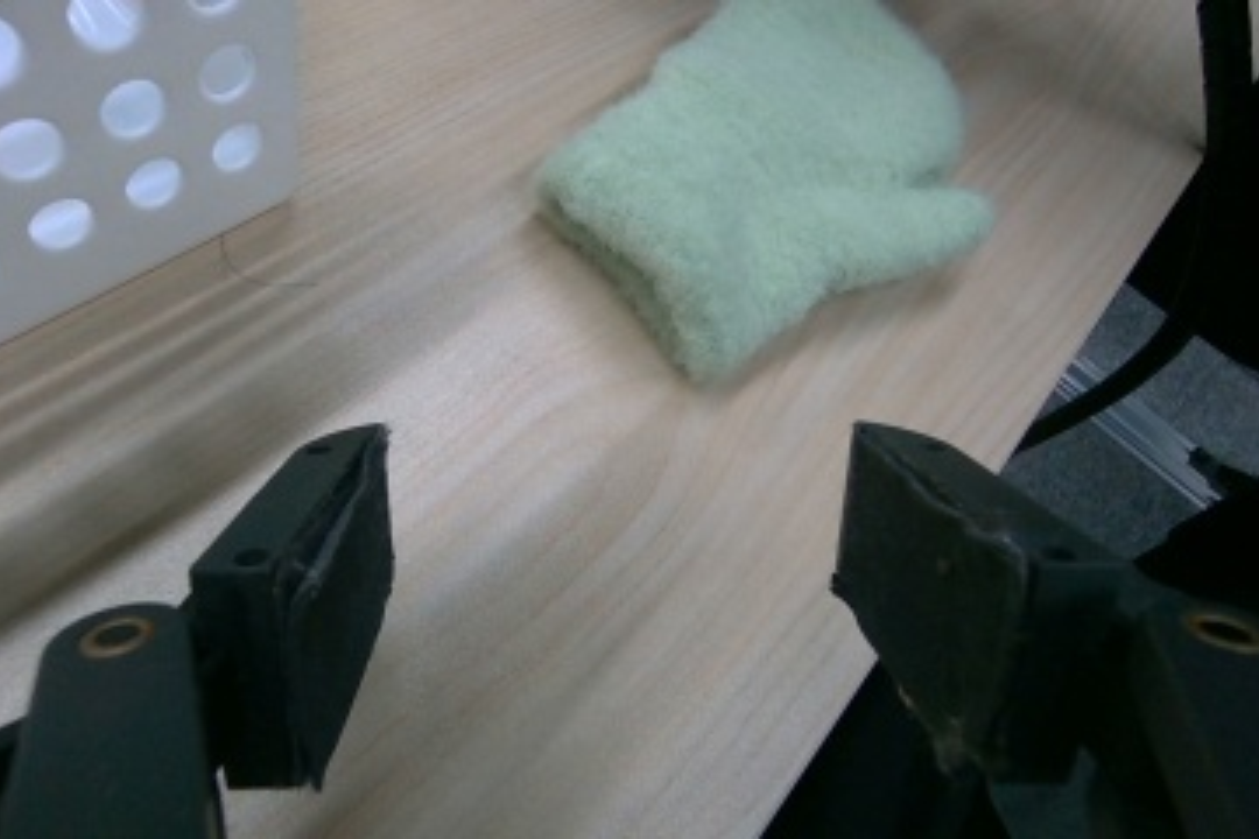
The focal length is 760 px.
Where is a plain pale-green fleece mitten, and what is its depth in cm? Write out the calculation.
Location: (771, 173)
Opposite edges: (665, 51), (869, 285)
Apparent size = √((869 - 665)² + (285 - 51)²) = 310 px
True size ≈ 6.9 cm
Distance from the camera = focal length · true size / apparent size = 760 · 6.9 / 310 = 16.9 cm
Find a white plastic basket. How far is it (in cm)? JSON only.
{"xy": [29, 173], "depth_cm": 10.2}
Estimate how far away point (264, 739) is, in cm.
6.6
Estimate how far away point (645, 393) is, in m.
0.15
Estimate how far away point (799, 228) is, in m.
0.15
